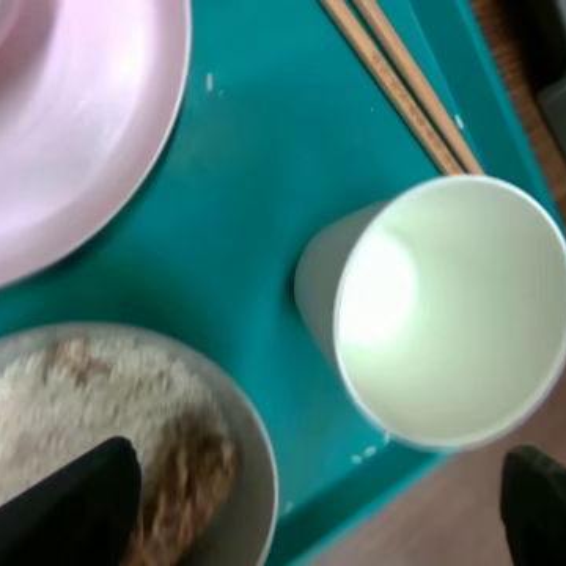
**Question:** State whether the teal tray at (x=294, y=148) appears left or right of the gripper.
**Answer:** left

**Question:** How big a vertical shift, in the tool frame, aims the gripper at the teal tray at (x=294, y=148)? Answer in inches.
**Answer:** up: 1.2in

